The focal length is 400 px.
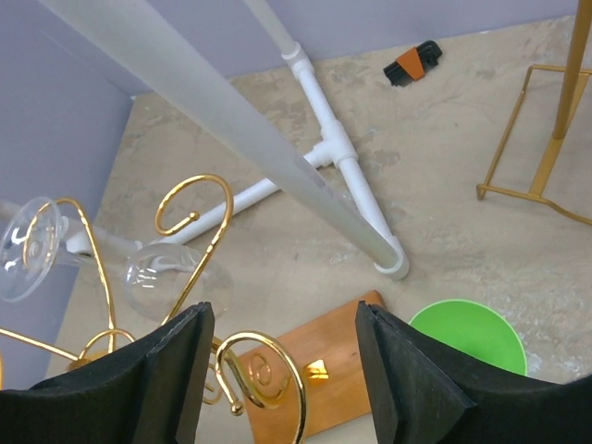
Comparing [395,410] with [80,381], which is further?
[395,410]

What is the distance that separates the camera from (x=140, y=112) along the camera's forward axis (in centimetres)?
84.3

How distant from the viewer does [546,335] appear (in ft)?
1.311

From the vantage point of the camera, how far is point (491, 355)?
1.023ft

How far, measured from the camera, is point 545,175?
402mm

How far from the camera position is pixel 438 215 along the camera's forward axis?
48.8cm

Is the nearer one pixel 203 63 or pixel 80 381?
pixel 80 381

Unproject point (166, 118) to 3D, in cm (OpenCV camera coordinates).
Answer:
(-25.8, -20.4, 79.4)

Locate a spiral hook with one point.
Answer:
(261, 371)

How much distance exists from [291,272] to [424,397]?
482 mm

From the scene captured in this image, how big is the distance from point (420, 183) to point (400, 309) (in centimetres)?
16.0

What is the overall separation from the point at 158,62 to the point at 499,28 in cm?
52.8

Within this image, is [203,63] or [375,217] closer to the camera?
[203,63]

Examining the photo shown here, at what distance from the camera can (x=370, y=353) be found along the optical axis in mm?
121

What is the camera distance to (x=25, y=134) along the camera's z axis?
0.704m

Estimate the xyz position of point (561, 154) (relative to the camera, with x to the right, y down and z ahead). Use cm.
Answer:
(29.5, -7.4, 44.6)

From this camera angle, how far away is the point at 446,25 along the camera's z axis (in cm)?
54.5

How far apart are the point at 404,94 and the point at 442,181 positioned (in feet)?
0.479
